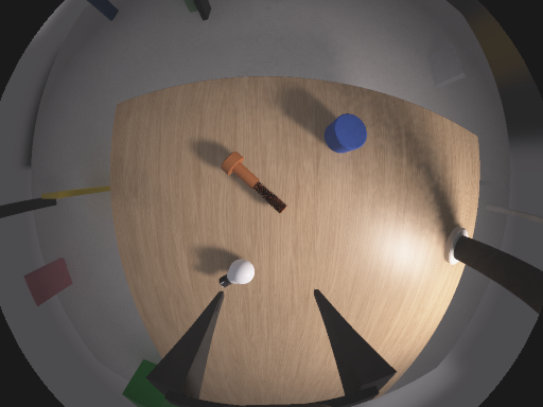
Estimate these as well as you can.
(1) Taking depth into account, what's the distance between the spot at x=161, y=241 and the cylinder at x=346, y=134?
A: 65.5 in
B: 21.6 in
C: 12.4 in
D: 37.6 in
Solution: C: 12.4 in
(2) What's the depth to the spot at x=382, y=153?
A: 92.4 in
B: 43.1 in
C: 20.1 in
D: 9.4 in
Solution: D: 9.4 in
(3) Find the distance between the bulb at x=238, y=273 and the spot at x=382, y=153.
A: 10.9 in
B: 25.4 in
C: 16.7 in
Solution: A: 10.9 in
